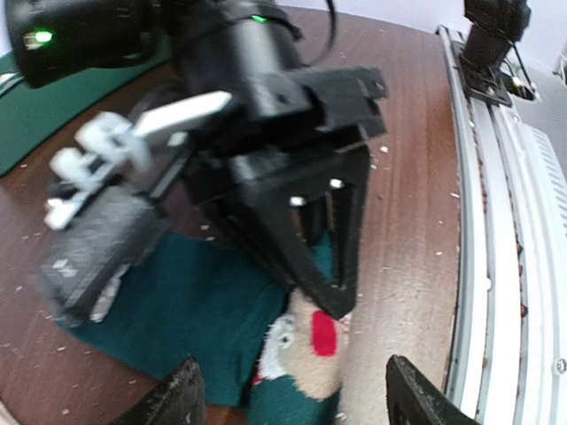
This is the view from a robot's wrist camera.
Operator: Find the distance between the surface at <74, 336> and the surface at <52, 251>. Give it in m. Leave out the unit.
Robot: 0.114
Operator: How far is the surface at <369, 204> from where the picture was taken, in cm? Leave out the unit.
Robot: 20.0
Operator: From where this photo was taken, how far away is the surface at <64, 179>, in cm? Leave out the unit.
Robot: 7.2
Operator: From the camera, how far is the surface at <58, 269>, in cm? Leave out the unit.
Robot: 6.9
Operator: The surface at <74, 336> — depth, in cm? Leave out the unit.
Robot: 14.1
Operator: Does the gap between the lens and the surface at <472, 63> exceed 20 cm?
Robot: yes
